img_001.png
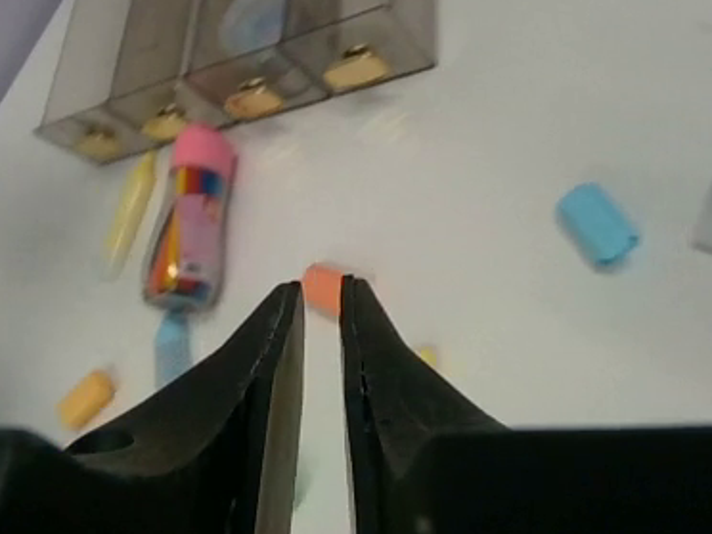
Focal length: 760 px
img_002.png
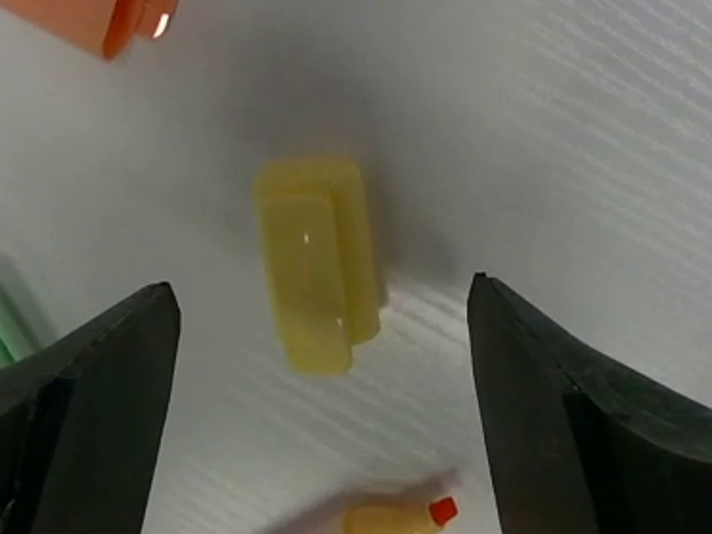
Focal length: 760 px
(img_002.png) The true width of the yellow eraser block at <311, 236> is 2.3 cm.
